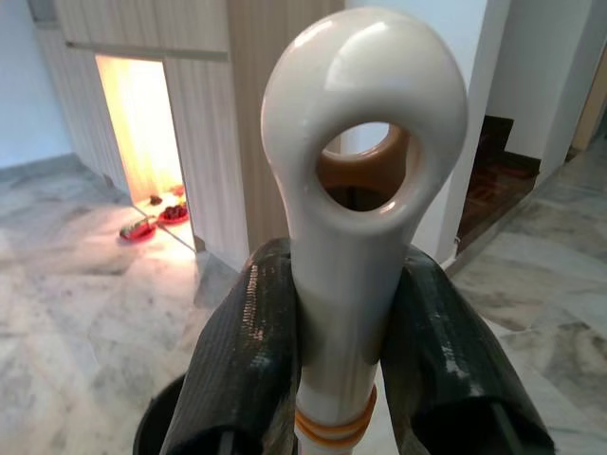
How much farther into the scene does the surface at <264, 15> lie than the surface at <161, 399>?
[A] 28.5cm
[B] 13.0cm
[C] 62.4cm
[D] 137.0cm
[A]
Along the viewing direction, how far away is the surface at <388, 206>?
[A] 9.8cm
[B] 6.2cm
[B]
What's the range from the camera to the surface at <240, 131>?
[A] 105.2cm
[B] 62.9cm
[A]
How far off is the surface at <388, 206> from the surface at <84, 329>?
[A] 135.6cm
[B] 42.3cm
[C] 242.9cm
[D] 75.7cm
[A]
